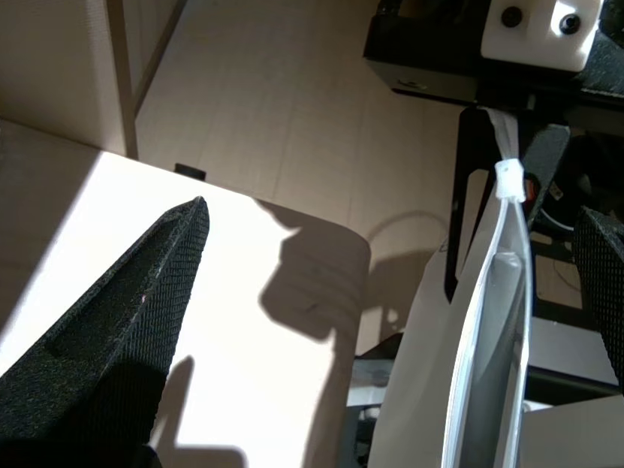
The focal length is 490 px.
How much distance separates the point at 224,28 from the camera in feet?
4.638

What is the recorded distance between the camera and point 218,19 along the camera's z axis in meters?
1.420

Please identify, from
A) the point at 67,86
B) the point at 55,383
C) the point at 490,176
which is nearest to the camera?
the point at 55,383

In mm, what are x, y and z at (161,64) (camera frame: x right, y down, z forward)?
(-386, -437, 1297)

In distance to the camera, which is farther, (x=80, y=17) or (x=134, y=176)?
(x=134, y=176)

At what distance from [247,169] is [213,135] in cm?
12.2

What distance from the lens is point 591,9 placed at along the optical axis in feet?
0.418

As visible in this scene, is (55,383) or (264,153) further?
(264,153)

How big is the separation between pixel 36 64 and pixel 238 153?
973mm

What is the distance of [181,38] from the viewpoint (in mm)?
1354

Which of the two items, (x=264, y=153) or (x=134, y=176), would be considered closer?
(x=134, y=176)

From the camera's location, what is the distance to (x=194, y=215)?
11.3 centimetres

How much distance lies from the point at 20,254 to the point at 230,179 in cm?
92.5

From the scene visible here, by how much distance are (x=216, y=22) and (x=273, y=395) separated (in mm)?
1339

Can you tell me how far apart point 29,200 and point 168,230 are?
0.852 ft

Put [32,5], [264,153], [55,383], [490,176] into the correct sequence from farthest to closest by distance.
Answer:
[264,153] > [32,5] > [490,176] > [55,383]

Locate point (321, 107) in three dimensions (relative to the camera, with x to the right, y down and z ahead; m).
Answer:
(0.031, -0.358, 1.392)

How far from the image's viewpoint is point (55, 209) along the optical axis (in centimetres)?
32.2

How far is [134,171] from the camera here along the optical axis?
0.348 meters

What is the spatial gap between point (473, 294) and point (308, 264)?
22.4 centimetres

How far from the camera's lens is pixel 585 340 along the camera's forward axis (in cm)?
47.9

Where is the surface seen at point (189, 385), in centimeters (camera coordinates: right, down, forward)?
(-7.2, 9.0, 29.7)

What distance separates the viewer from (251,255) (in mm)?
343
